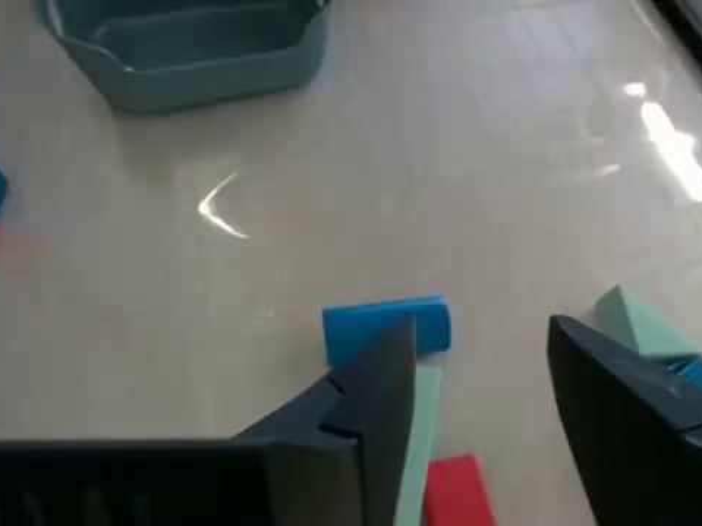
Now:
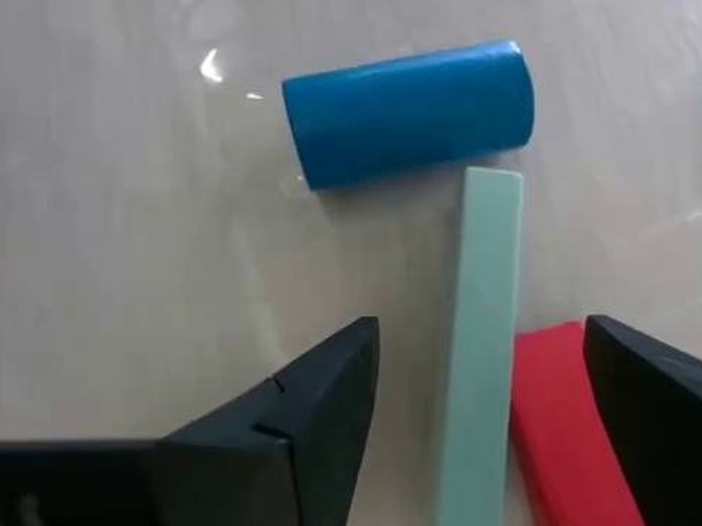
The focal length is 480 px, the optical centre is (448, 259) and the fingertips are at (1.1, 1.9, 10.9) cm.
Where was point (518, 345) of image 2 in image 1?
[431, 468]
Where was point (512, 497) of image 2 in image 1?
out of view
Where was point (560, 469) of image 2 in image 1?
out of view
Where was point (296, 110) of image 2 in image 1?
[329, 325]
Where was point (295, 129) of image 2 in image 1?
[327, 334]
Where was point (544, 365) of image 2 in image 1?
[446, 480]
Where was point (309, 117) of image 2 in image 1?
[336, 329]
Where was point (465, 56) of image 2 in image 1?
[417, 304]
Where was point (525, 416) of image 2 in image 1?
[432, 509]
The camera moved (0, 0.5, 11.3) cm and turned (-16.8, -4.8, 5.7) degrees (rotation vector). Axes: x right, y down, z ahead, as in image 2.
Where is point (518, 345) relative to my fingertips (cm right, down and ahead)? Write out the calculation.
Match in image 1: (431, 468)
Lens distortion: small
Without the rotation = (431, 468) rotated by (16.8, 4.8, -5.7) degrees = (484, 315)
Disparity in x = 484 - 518 = -34 px
Pixels from centre = 484 - 448 = 36 px
Depth = (focal length * move right - pixels from centre * move ahead) / disparity = (480 * 0 - 36 * 11.3) / (-34) = (0 - 406.8) / (-34) = -406.8 / (-34) = 12.0 cm
Right of the camera = (x - centre x) * depth / focal length = (518 - 448) * 12.0 / 480 = 1.8 cm
Down from the camera = (y - centre y) * depth / focal length = (345 - 259) * 12.0 / 480 = 2.1 cm
Offset = (right, down, depth) - fingertips = (1.8, 2.1, 12.0) - (1.1, 1.9, 10.9) = (0.7, 0.2, 1.1) cm
Between the fingers? maybe
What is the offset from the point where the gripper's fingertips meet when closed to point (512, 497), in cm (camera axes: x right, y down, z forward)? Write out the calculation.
Match in image 1: out of view, so can't triangulate
Depth by eye ~ 12.7 cm
Right of the camera = (x - centre x) * depth / focal length = (512 - 448) * 12.7 / 480 = 1.7 cm
Down from the camera = (y - centre y) * depth / focal length = (497 - 259) * 12.7 / 480 = 6.3 cm
Offset = (right, down, depth) - fingertips = (1.7, 6.3, 12.7) - (1.1, 1.9, 10.9) = (0.6, 4.4, 1.8) cm
Between the fingers? no
